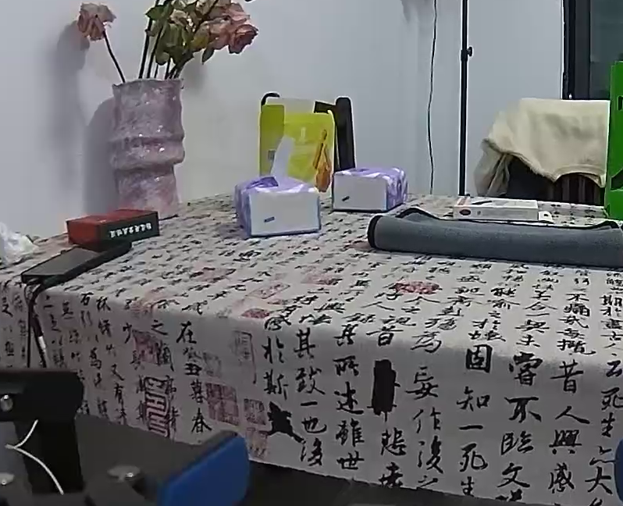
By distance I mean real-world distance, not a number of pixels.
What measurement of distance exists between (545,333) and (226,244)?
465 millimetres

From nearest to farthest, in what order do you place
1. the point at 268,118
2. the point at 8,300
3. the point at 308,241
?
the point at 8,300
the point at 308,241
the point at 268,118

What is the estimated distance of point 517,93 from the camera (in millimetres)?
2211

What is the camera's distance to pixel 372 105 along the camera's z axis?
1.971 meters

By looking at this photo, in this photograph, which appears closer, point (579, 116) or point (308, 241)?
point (308, 241)

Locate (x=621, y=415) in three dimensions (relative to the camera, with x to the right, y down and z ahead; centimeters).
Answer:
(20.1, 10.7, 33.1)

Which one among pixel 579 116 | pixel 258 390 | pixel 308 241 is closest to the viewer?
pixel 258 390

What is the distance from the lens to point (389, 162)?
6.845 feet

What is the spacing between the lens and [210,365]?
48.7 centimetres

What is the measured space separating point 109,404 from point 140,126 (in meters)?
0.532

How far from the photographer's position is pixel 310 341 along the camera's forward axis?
1.421 feet

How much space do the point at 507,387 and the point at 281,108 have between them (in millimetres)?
728

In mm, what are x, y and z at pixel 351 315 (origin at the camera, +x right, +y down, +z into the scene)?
(31, 49, 453)

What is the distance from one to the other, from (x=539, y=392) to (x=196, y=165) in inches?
40.72

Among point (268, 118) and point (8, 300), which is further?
point (268, 118)

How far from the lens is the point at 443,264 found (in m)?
0.605

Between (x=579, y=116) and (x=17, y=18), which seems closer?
(x=17, y=18)

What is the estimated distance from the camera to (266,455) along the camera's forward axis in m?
0.467

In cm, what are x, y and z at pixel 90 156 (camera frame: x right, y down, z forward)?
(-40.6, -17.6, 99.5)

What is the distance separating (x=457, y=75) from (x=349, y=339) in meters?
1.993

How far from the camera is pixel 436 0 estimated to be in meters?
2.157

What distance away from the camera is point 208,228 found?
0.884 metres

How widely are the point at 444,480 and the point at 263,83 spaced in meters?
1.232
